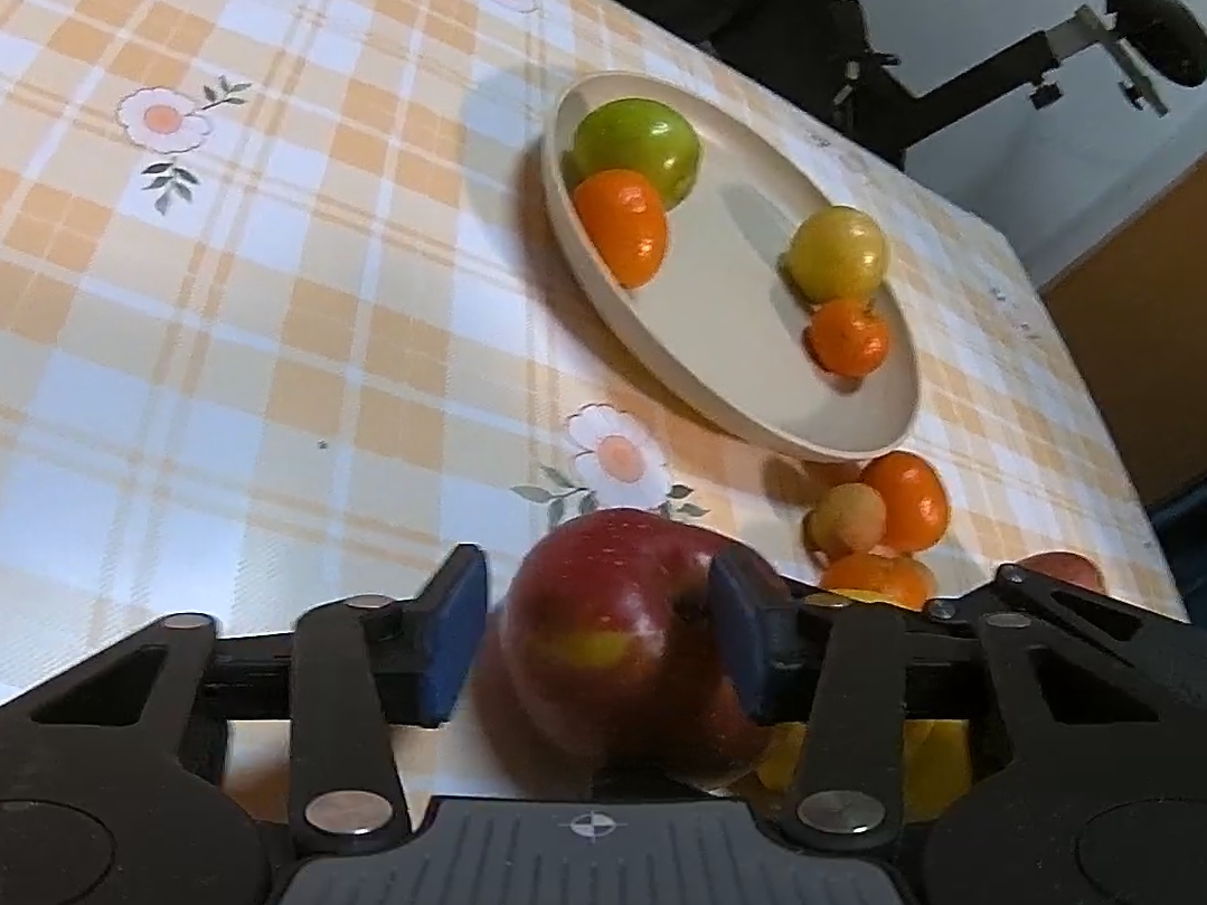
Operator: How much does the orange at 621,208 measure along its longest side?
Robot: 40 mm
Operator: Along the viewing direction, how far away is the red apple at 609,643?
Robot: 145 mm
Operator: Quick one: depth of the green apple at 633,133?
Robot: 298 mm
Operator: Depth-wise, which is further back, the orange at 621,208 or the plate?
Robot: The plate
